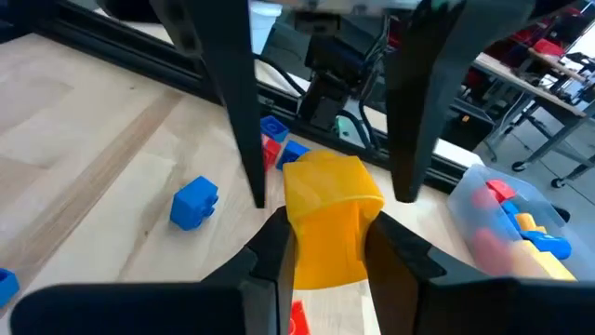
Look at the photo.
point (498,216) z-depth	35.5 centimeters.
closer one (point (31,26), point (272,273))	Point (272,273).
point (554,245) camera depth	35.2 centimeters.
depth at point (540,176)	322.1 centimeters.
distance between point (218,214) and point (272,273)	22.2 centimeters.
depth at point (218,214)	27.3 centimeters.
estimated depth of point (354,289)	27.1 centimeters.
